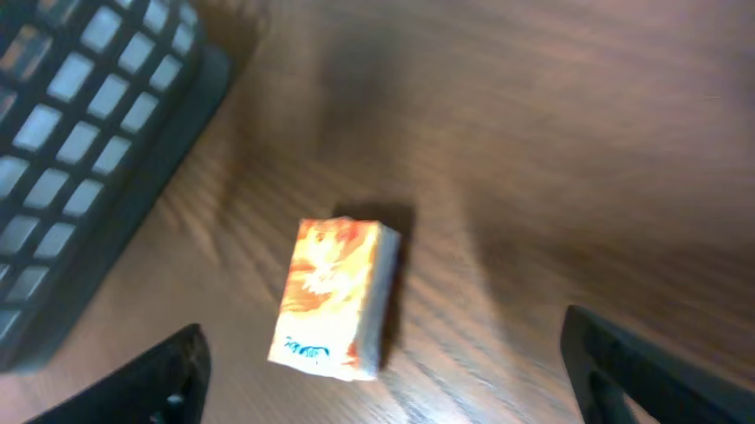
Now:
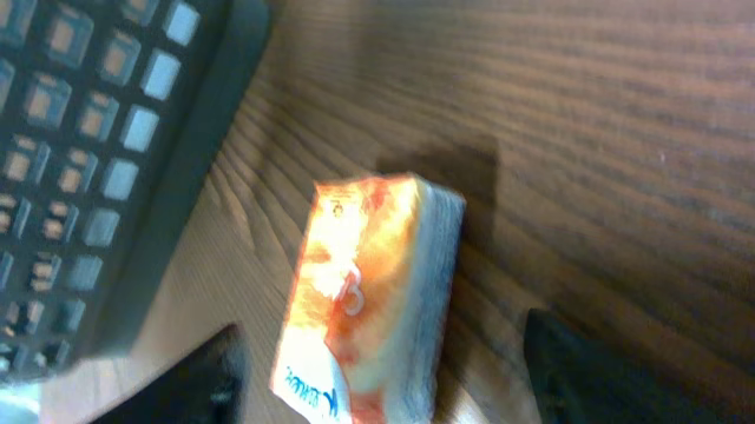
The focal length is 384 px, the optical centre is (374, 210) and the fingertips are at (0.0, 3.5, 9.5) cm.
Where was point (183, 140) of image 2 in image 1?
[145, 166]
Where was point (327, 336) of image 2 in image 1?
[319, 314]
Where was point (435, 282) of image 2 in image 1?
[383, 283]
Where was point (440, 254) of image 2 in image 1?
[387, 267]
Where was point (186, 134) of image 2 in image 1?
[149, 161]
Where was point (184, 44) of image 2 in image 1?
[163, 90]
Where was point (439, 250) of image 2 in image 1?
[386, 265]
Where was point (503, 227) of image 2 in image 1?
[419, 253]
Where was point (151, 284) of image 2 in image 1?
[87, 294]
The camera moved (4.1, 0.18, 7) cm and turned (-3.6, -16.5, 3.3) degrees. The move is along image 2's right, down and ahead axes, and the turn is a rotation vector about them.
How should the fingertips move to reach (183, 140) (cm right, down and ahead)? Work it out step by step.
In image 1: (145, 166)
Lens distortion: small
Without the rotation = (145, 166) rotated by (3.6, 16.5, -3.3) degrees = (272, 157)
Shift in x = 272 - 183 = 89 px
Pixels from centre = 272 - 374 = -102 px
Depth = (focal length * move right - pixels from centre * move ahead) / shift = (384 * 4.1 - (-102) * 7) / 89 = (1574.4 - (-714)) / 89 = 2288.4 / 89 = 25.7 cm
Right of the camera = (x - centre x) * depth / focal length = (183 - 374) * 25.7 / 384 = -12.8 cm
Down from the camera = (y - centre y) * depth / focal length = (140 - 210) * 25.7 / 384 = -4.7 cm
From the fingertips = (right, down, depth) - fingertips = (-12.8, -4.7, 25.7) - (0.0, 3.5, 9.5) = (-12.8, -8.2, 16.2) cm
Between the fingers? no
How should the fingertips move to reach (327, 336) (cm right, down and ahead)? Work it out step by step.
In image 1: (319, 314)
Lens distortion: small
Without the rotation = (319, 314) rotated by (3.6, 16.5, -3.3) degrees = (436, 288)
Shift in x = 436 - 327 = 109 px
Pixels from centre = 436 - 374 = 62 px
Depth = (focal length * move right - pixels from centre * move ahead) / shift = (384 * 4.1 - 62 * 7) / 109 = (1574.4 - 434) / 109 = 1140.4 / 109 = 10.5 cm
Right of the camera = (x - centre x) * depth / focal length = (327 - 374) * 10.5 / 384 = -1.3 cm
Down from the camera = (y - centre y) * depth / focal length = (336 - 210) * 10.5 / 384 = 3.4 cm
From the fingertips = (right, down, depth) - fingertips = (-1.3, 3.4, 10.5) - (0.0, 3.5, 9.5) = (-1.3, -0.1, 1.0) cm
Between the fingers? maybe
